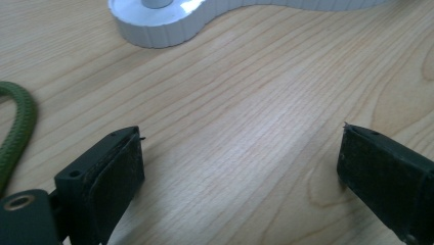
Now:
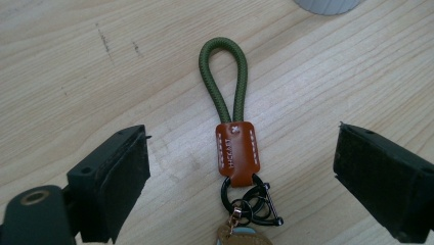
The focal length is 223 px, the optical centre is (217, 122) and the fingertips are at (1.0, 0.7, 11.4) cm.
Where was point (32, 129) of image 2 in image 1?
out of view
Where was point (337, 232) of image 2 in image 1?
out of view
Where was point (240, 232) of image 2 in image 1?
out of view
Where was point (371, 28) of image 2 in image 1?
[209, 58]
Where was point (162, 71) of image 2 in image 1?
out of view
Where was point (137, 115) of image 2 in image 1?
out of view
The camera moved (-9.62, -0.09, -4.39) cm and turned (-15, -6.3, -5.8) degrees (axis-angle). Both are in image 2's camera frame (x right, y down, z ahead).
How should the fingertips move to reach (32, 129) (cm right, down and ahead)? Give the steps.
Match in image 1: out of view, so can't triangulate
Estimated depth: about 16.0 cm
Right of the camera = (x - centre x) * depth / focal length = (32 - 217) * 16.0 / 223 = -13.3 cm
Down from the camera = (y - centre y) * depth / focal length = (129 - 122) * 16.0 / 223 = 0.5 cm
From the fingertips = (right, down, depth) - fingertips = (-13.3, 0.5, 16.0) - (1.0, 0.7, 11.4) = (-14.3, -0.2, 4.6) cm
Is that point where the fingertips would close? no
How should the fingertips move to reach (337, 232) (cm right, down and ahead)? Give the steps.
Match in image 1: out of view, so can't triangulate
Estimated depth: about 13.0 cm
Right of the camera = (x - centre x) * depth / focal length = (337 - 217) * 13.0 / 223 = 7.0 cm
Down from the camera = (y - centre y) * depth / focal length = (232 - 122) * 13.0 / 223 = 6.4 cm
From the fingertips = (right, down, depth) - fingertips = (7.0, 6.4, 13.0) - (1.0, 0.7, 11.4) = (6.0, 5.7, 1.6) cm
Is that point where the fingertips would close? no
